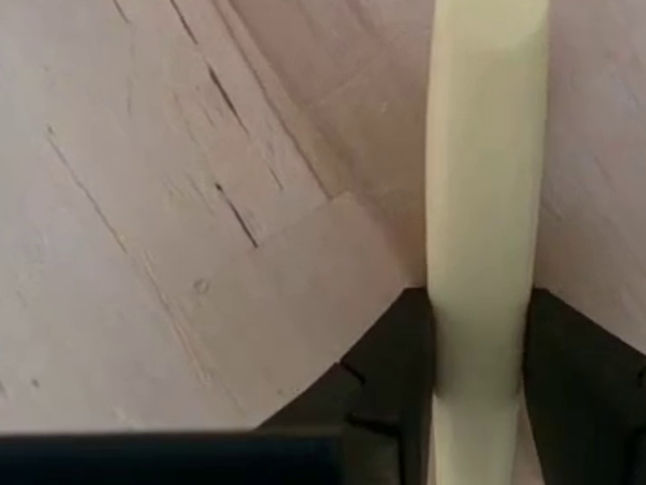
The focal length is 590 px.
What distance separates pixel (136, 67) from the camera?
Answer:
It's about 0.112 m away.
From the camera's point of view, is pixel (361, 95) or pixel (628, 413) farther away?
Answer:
I'd go with pixel (361, 95).
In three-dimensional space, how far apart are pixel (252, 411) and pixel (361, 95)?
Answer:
approx 0.064 m
